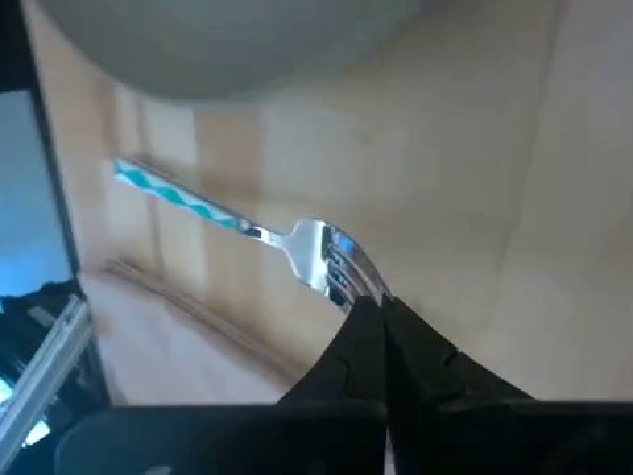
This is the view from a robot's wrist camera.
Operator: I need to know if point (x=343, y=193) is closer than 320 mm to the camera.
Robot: yep
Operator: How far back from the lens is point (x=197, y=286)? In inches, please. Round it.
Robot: Estimated at 9 in.
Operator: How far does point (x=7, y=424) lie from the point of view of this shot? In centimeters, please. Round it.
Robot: Close to 31 cm.
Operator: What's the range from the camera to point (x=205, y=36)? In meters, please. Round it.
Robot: Its depth is about 0.14 m.
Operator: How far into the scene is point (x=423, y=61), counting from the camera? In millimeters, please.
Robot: I'd estimate 118 mm.
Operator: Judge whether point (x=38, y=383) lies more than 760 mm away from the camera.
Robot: nope
